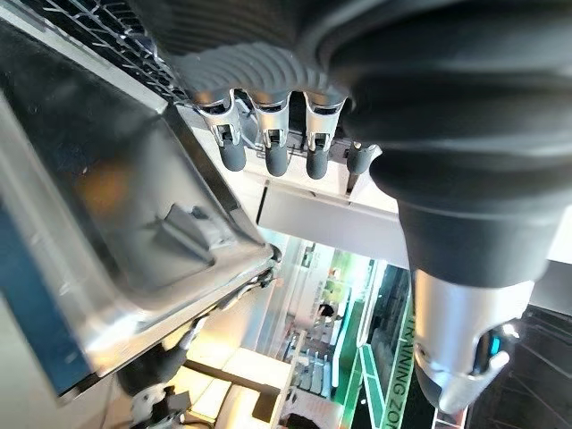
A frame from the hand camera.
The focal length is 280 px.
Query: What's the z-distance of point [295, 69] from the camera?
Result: It's about 0.072 metres away.
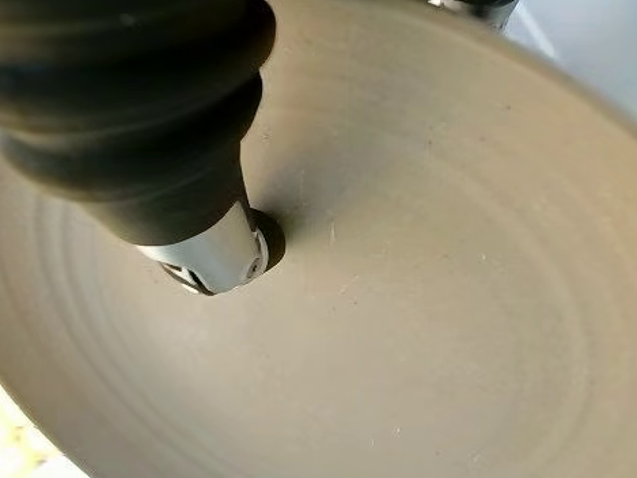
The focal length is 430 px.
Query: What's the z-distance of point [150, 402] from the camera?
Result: It's about 0.164 metres away.
